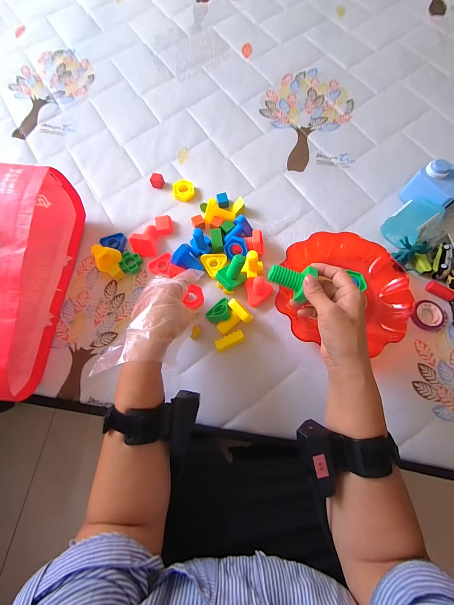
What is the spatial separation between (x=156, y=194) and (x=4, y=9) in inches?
28.73

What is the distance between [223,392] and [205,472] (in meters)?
0.108

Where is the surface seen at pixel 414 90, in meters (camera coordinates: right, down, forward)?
(0.418, -0.472, 0.565)

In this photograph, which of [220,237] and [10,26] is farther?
[10,26]

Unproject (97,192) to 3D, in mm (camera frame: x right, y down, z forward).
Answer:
(-264, -225, 517)

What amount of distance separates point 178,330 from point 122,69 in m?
0.688

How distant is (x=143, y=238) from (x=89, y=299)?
144mm

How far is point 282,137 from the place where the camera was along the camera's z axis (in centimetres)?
54.5

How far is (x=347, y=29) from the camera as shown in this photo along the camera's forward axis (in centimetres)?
63.1

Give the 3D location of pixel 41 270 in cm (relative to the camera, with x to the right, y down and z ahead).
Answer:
(-33.3, -5.8, 45.5)

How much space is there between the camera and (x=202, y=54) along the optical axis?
622 mm

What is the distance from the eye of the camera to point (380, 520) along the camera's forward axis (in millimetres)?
245

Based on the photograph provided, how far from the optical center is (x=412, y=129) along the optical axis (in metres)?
0.548

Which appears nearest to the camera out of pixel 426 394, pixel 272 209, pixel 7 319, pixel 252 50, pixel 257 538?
pixel 257 538

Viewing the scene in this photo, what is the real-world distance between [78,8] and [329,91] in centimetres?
70.4

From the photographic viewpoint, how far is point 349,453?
0.865 feet

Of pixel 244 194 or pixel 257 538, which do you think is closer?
pixel 257 538

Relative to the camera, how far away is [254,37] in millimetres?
634

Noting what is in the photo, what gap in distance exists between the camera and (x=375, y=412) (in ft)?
0.860

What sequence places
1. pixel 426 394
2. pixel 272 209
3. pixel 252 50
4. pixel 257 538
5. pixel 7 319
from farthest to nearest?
1. pixel 252 50
2. pixel 272 209
3. pixel 426 394
4. pixel 7 319
5. pixel 257 538

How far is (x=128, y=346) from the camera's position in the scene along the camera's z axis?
28.1cm

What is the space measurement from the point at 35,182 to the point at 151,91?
39.8 centimetres

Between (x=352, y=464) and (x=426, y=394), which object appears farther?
(x=426, y=394)
